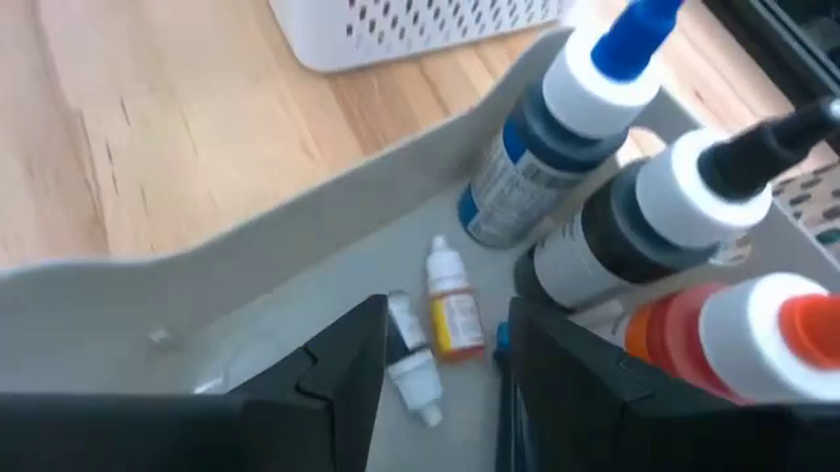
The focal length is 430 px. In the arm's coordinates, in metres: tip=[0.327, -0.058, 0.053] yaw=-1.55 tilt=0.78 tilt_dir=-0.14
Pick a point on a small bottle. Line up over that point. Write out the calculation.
Small bottle: pixel (456, 321)
Going straight down, the gripper lands at: (422, 344)
Error right in the picture ≈ 0.012 m
Error up in the picture ≈ 0.009 m
Picture right, in the arm's axes = (cos(yaw), sin(yaw)) = (cos(-1.55), sin(-1.55)) = (0.021, -1.000)
Picture up, in the arm's axes = (-sin(yaw), cos(yaw)) = (1.000, 0.021)
Move = error right × picture right + error up × picture up = 0.012 × (0.021, -1.000) + 0.009 × (1.000, 0.021) = (0.009, -0.012) m
New position = tip + move = (0.327, -0.058) + (0.009, -0.012) = (0.336, -0.070) m
Length of the move = √(0.009² + (-0.012)²) = 0.015 m
Lined up already (within 0.02 m)? 0.015 < 0.02, so yes
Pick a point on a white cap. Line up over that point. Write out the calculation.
White cap: pixel (687, 211)
Going straight down, the gripper lands at: (422, 344)
Error right in the picture ≈ 0.054 m
Error up in the picture ≈ 0.023 m
Picture right, in the arm's axes = (cos(yaw), sin(yaw)) = (cos(-1.55), sin(-1.55)) = (0.021, -1.000)
Picture up, in the arm's axes = (-sin(yaw), cos(yaw)) = (1.000, 0.021)
Move = error right × picture right + error up × picture up = 0.054 × (0.021, -1.000) + 0.023 × (1.000, 0.021) = (0.024, -0.054) m
New position = tip + move = (0.327, -0.058) + (0.024, -0.054) = (0.351, -0.112) m
Length of the move = √(0.024² + (-0.054)²) = 0.059 m
Lined up already (within 0.02 m)? 0.059 ≥ 0.02, so no
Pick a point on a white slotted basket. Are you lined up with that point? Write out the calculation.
White slotted basket: pixel (345, 33)
Going straight down, the gripper lands at: (422, 344)
Error right in the picture ≈ -0.037 m
Error up in the picture ≈ 0.134 m
Picture right, in the arm's axes = (cos(yaw), sin(yaw)) = (cos(-1.55), sin(-1.55)) = (0.021, -1.000)
Picture up, in the arm's axes = (-sin(yaw), cos(yaw)) = (1.000, 0.021)
Move = error right × picture right + error up × picture up = -0.037 × (0.021, -1.000) + 0.134 × (1.000, 0.021) = (0.133, 0.040) m
New position = tip + move = (0.327, -0.058) + (0.133, 0.040) = (0.460, -0.018) m
Length of the move = √(0.133² + 0.040²) = 0.139 m
Lined up (within 0.02 m)? 0.139 ≥ 0.02, so no
